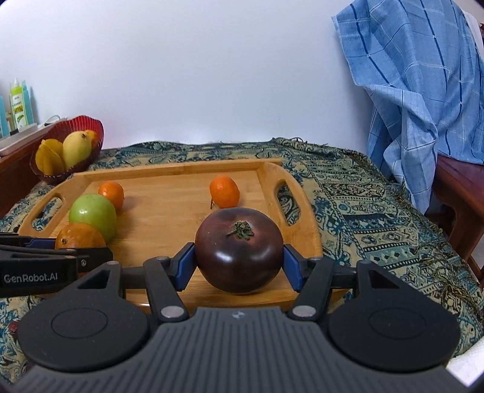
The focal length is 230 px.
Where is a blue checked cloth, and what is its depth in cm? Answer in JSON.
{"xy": [410, 120], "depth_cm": 38.5}
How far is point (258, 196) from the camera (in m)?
0.308
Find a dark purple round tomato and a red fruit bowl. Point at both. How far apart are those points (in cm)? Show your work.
Dark purple round tomato: at (239, 245), depth ≈ 12.4 cm
Red fruit bowl: at (81, 123), depth ≈ 49.8 cm
Offset across the image ≈ 49.5 cm
Depth offset = 49.8 - 12.4 = 37.4 cm
Total distance = √(offset across the image² + depth offset²) = √(49.5² + 37.4²) = 62.0 cm
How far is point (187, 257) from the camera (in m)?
0.115
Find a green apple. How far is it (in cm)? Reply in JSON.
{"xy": [93, 209], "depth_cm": 19.9}
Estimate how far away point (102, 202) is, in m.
0.211
